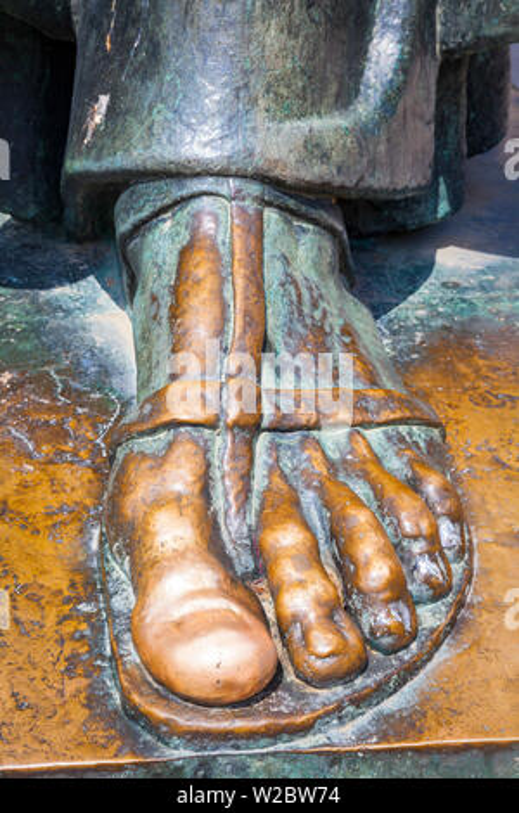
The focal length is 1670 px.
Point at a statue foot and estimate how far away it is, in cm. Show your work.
Position in the image: (267, 469)
Edges: (230, 184), (298, 729)
Apparent size = sqrt((298 - 230)**2 + (729 - 184)**2) = 549 px
True size ~ 80.0 cm
Distance = focal length * true size / apparent size = 1670 * 80.0 / 549 = 243.4 cm
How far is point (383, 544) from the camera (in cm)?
232.8
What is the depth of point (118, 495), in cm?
244.0
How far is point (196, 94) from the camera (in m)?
2.62
